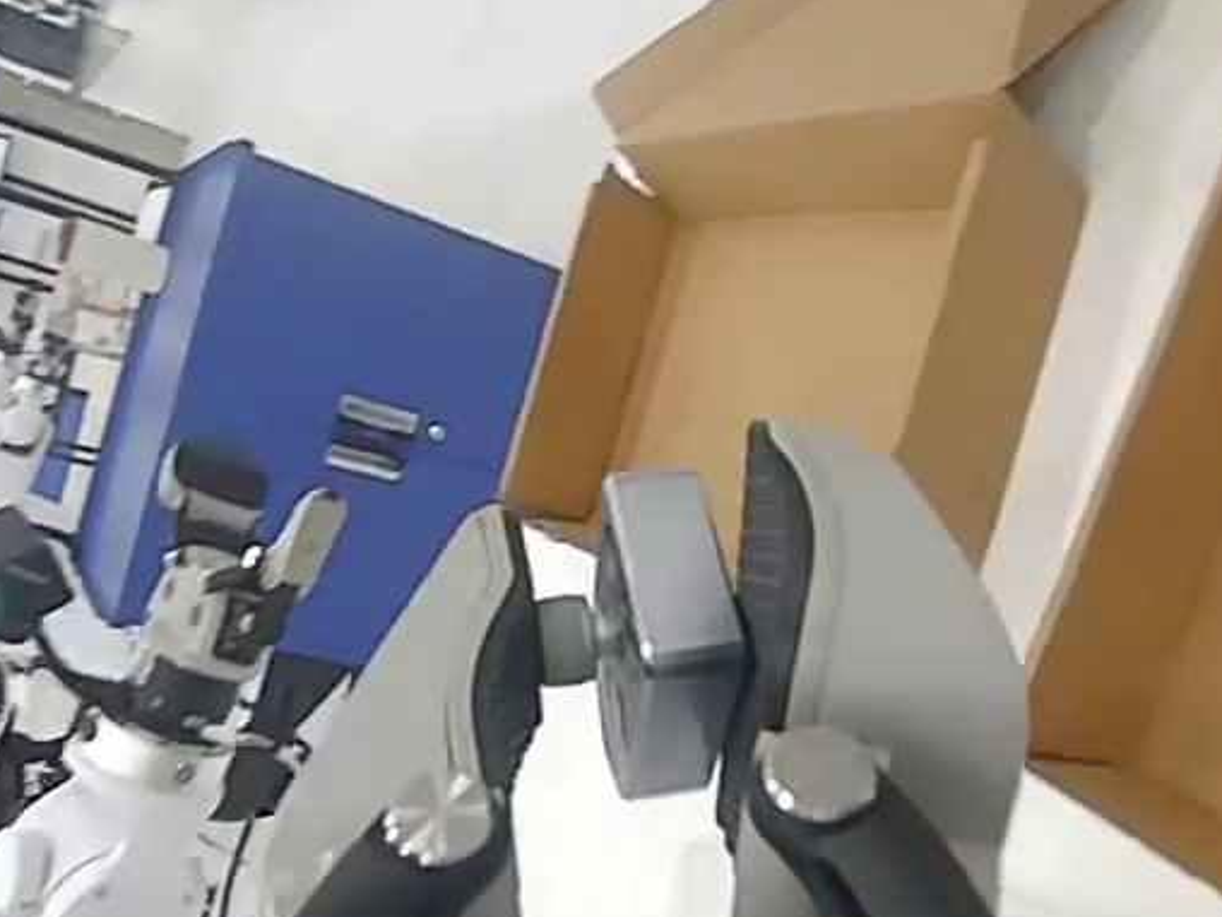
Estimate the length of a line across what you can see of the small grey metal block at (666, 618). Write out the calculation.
True size ≈ 3.5 cm
Edge pixels: (654, 470), (682, 791)
Size in pixels = √((682 − 654)² + (791 − 470)²) = 322 px
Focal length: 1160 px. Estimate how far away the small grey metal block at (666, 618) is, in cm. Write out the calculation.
Distance from the camera = focal length × true size ÷ size in pixels = 1160 × 3.5 ÷ 322 = 12.6 cm
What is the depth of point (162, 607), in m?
0.581
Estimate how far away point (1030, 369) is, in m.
0.479
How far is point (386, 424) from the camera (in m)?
1.588
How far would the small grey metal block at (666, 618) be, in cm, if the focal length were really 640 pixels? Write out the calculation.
Distance from the camera = focal length × true size ÷ size in pixels = 640 × 3.5 ÷ 322 = 7.0 cm
